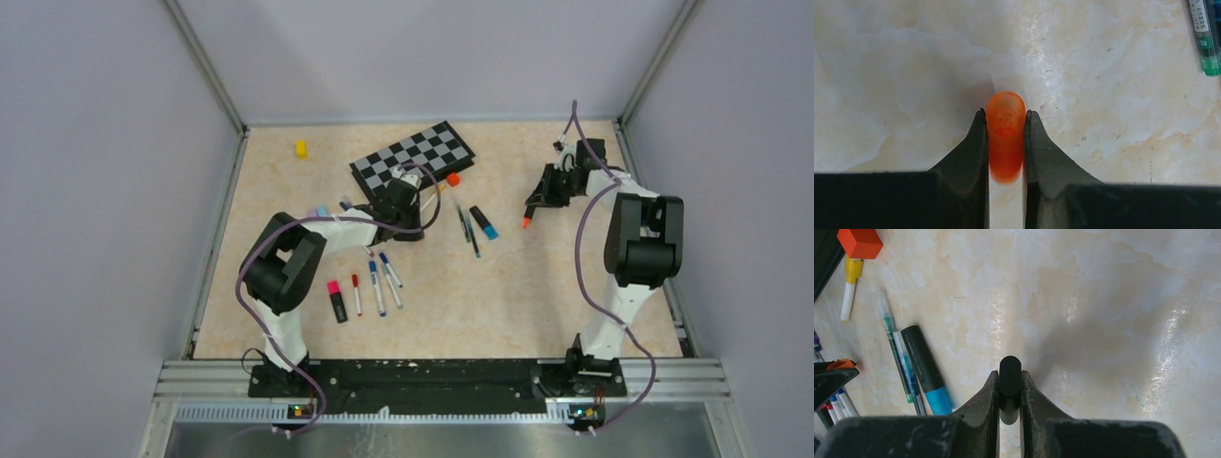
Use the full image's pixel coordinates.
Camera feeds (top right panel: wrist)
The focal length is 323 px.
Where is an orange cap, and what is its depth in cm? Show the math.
Position in the image: (1005, 140)
Endpoints: (1005, 91), (1005, 185)
Span in the image = 185 - 91 = 94 px
Physical span ~ 3.9 cm
Depth = focal length * physical span / span in the image = 323 * 3.9 / 94 = 13.4 cm
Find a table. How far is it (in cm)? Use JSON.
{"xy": [838, 62], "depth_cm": 12.9}
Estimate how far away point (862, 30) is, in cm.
13.0
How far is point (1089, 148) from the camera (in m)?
0.177
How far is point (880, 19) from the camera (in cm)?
13.0
